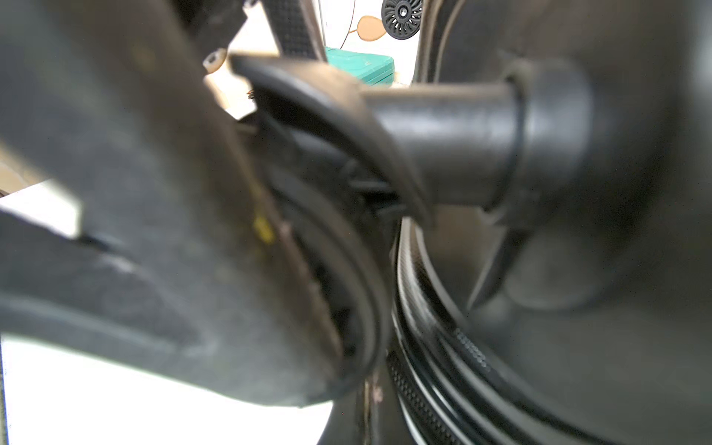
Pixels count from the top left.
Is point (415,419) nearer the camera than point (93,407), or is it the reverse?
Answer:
point (415,419)
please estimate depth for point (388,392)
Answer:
around 71 millimetres
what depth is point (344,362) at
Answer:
around 73 millimetres
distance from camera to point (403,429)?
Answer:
around 60 millimetres
